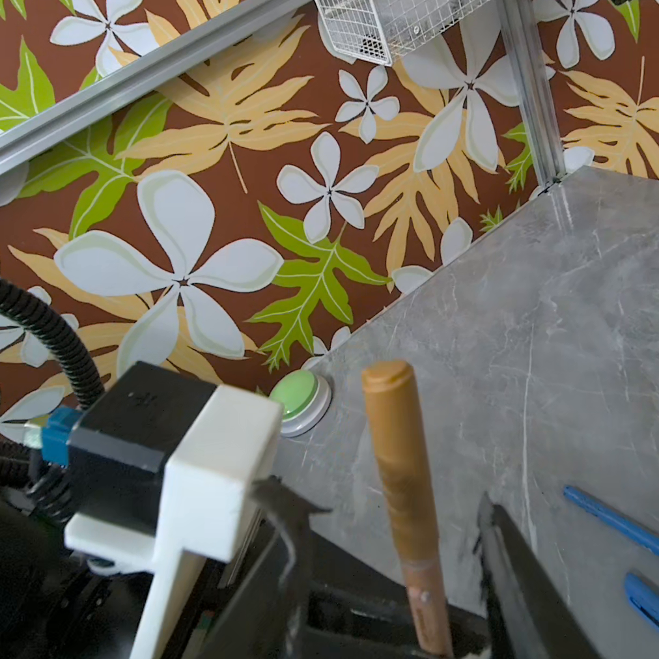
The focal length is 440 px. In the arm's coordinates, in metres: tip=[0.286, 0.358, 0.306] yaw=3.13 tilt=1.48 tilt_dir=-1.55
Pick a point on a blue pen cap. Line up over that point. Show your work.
Blue pen cap: pixel (650, 603)
Where the gripper would land: below the image
Gap right in the image ≈ 0.069 m
Gap up in the image ≈ 0.083 m
Image right, in the arm's axes = (cos(yaw), sin(yaw)) = (cos(3.13), sin(3.13)) = (-1.000, 0.012)
Image up, in the arm's axes = (-sin(yaw), cos(yaw)) = (-0.012, -1.000)
Move = gap right × image right + gap up × image up = 0.069 × (-1.000, 0.012) + 0.083 × (-0.012, -1.000) = (-0.070, -0.082) m
Goal = tip + move = (0.286, 0.358) + (-0.070, -0.082) = (0.216, 0.276) m
Distance to move = √((-0.070)² + (-0.082)²) = 0.108 m
Already lined up (within 0.02 m)? 0.108 ≥ 0.02, so no
